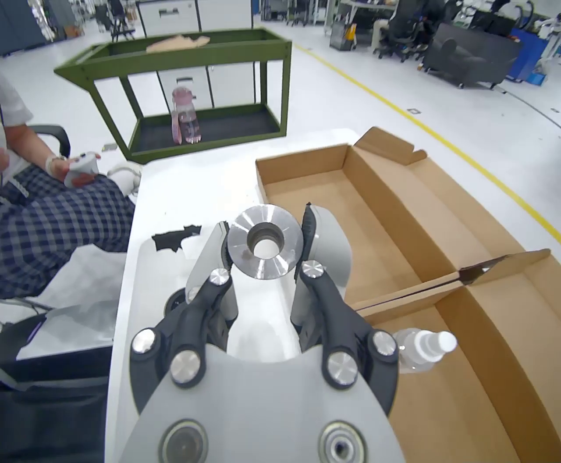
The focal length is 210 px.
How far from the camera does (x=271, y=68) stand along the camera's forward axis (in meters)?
2.88

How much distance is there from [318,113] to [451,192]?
1.91 m

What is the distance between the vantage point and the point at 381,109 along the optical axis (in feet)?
7.12

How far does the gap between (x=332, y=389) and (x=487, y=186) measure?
2.07 meters

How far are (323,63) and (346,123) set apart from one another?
2.03m

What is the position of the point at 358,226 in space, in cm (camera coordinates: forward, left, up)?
(39.3, -15.5, -0.5)

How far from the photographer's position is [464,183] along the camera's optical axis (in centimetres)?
143.7

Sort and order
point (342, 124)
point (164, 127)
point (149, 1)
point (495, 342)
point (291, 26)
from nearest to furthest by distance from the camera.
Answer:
point (495, 342)
point (164, 127)
point (149, 1)
point (342, 124)
point (291, 26)

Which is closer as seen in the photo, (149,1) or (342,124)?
(149,1)

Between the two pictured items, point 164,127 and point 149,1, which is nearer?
point 164,127

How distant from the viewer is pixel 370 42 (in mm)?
4122

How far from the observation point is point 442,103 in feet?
7.78

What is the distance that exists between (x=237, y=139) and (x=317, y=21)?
664.2 centimetres

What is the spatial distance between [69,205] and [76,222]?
44 millimetres

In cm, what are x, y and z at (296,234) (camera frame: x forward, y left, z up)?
(11.0, -1.0, -0.6)

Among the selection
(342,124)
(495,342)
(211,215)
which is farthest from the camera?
(342,124)

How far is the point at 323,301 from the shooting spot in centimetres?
7.8

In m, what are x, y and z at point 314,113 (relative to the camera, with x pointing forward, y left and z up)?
(2.072, -0.384, 1.108)

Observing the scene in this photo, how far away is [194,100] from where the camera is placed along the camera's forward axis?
171.9 centimetres

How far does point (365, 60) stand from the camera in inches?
135.92

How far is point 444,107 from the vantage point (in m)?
2.31

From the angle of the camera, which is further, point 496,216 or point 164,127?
point 496,216

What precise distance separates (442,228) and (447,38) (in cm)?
425.4
